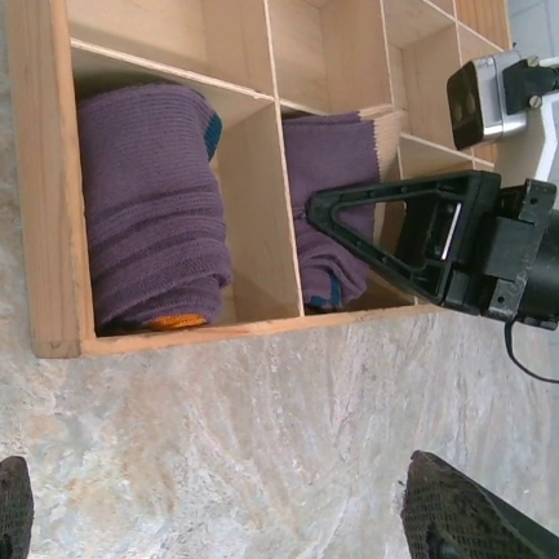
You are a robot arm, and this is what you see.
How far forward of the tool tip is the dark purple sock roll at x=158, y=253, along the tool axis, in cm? 10.7 cm.
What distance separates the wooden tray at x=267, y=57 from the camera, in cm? 25.2 cm.
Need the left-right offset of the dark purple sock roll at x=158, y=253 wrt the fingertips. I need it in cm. Left 2.2 cm.
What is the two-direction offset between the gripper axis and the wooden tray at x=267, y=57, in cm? Right 2.5 cm, up 6.9 cm.
